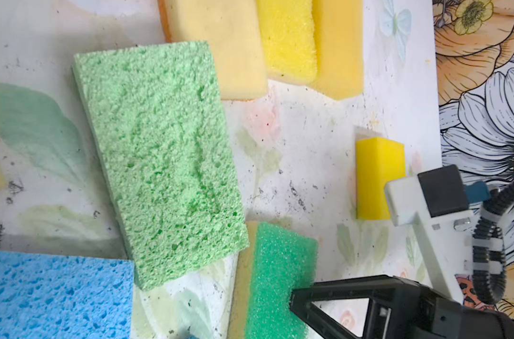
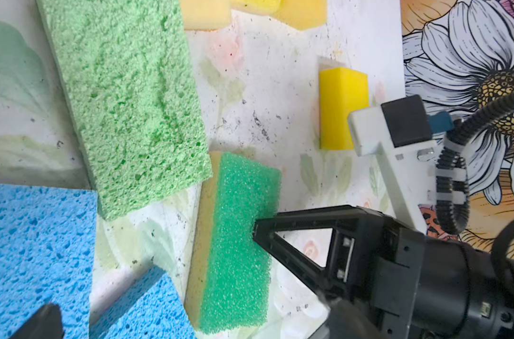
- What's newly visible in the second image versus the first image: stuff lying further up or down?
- Down.
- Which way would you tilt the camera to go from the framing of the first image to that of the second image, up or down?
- Down.
